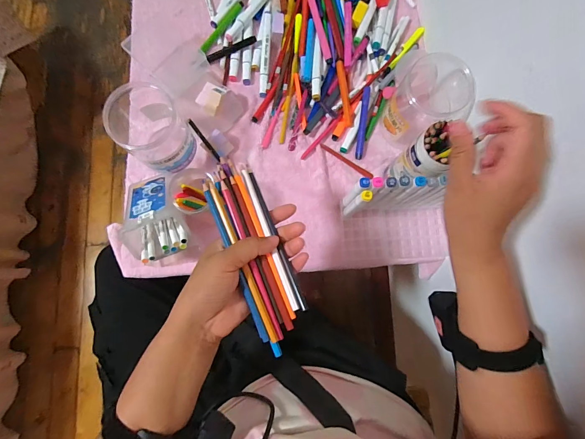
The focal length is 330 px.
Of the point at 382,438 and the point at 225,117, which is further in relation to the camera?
the point at 225,117

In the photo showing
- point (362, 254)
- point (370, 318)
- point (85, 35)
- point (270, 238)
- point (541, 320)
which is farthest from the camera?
point (85, 35)

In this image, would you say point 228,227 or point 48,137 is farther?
point 48,137

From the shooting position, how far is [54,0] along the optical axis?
1232mm

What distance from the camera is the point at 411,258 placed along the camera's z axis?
0.573 meters

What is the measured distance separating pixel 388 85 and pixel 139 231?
0.519 meters

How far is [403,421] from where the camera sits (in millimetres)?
375

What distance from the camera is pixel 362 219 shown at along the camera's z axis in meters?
0.575

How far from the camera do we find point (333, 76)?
61.8cm

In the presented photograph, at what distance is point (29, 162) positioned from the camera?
1.039m

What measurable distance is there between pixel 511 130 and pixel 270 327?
27.8cm

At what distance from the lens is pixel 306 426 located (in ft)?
1.079

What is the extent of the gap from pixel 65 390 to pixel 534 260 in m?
1.286

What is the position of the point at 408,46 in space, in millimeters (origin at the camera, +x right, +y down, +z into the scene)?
(222, -330, 623)

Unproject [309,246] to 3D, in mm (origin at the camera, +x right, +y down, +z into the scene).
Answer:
(30, 46, 561)

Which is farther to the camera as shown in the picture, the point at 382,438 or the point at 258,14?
the point at 258,14

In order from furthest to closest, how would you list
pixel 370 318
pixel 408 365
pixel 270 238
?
pixel 370 318 → pixel 408 365 → pixel 270 238

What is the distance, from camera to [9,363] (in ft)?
3.020

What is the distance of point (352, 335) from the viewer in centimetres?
103.6

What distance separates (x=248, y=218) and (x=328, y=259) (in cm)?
24.8

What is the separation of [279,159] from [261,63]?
0.191m

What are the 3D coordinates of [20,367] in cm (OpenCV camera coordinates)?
(-80.3, 43.7, 96.1)

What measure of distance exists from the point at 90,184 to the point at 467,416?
4.027 feet
